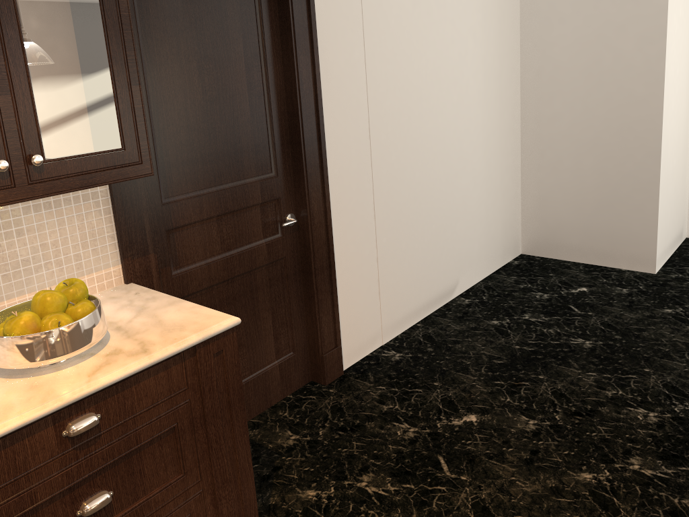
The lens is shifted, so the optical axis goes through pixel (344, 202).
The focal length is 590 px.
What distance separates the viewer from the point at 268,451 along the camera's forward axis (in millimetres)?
2645

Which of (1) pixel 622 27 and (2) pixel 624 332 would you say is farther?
(1) pixel 622 27

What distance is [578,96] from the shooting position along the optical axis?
445 cm

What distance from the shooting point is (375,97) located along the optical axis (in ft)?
10.8

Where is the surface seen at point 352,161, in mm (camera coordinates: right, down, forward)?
(42, -221, 3197)

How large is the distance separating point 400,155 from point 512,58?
1.63m

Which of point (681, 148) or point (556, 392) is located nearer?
point (556, 392)

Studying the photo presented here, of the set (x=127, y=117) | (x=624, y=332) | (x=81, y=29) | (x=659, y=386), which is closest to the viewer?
(x=81, y=29)

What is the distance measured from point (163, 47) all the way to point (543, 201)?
3422 mm

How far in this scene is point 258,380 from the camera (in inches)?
115

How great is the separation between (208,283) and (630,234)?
3266mm

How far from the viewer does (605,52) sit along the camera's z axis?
426 cm

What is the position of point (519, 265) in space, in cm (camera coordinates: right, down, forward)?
(140, 51, 475)

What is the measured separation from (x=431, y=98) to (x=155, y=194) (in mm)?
1986

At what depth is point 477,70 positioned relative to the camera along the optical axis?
4.16 m

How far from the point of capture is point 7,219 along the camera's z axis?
189cm

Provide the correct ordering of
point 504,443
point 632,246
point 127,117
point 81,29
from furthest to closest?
point 632,246, point 504,443, point 127,117, point 81,29

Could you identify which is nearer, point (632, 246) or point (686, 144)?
point (632, 246)

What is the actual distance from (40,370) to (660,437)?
244 centimetres

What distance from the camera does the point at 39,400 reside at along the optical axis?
56.3 inches

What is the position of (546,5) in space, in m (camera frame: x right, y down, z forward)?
(1.52, -1.47, 4.45)

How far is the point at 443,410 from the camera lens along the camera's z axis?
286 cm

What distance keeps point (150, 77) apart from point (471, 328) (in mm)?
2430
